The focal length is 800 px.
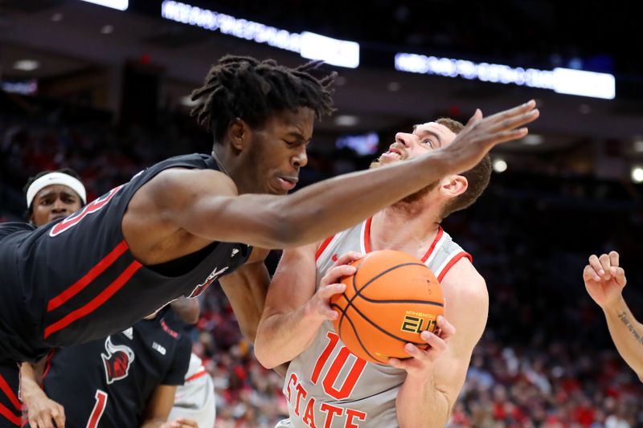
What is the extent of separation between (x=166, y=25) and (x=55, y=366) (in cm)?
1424

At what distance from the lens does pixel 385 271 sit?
2.81 metres

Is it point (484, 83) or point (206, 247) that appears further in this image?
point (484, 83)

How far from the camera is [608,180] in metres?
23.3

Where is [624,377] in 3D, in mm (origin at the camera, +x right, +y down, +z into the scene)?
(6349, 3423, 16875)

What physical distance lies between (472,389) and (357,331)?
37.8ft

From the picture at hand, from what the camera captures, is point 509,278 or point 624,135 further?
point 624,135

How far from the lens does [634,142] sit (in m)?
24.8

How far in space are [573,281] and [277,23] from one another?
9935 mm

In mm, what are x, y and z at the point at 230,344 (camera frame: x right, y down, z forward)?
(-1388, 1993, 12234)

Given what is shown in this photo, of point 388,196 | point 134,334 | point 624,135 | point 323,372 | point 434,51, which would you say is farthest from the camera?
point 624,135

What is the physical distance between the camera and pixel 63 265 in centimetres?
275

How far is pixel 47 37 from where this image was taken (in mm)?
17594

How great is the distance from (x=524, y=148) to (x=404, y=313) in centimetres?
2452

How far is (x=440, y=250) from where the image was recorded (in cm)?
337

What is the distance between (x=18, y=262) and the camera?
113 inches

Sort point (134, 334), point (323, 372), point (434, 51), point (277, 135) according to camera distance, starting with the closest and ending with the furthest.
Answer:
1. point (277, 135)
2. point (323, 372)
3. point (134, 334)
4. point (434, 51)

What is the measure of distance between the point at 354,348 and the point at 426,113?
20.5m

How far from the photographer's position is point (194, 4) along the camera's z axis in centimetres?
1666

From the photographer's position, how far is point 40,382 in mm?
3965

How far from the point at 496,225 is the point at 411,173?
1971 cm

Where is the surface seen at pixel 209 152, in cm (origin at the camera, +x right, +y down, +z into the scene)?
(-266, -147, 1906)

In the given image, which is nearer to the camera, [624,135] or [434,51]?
[434,51]
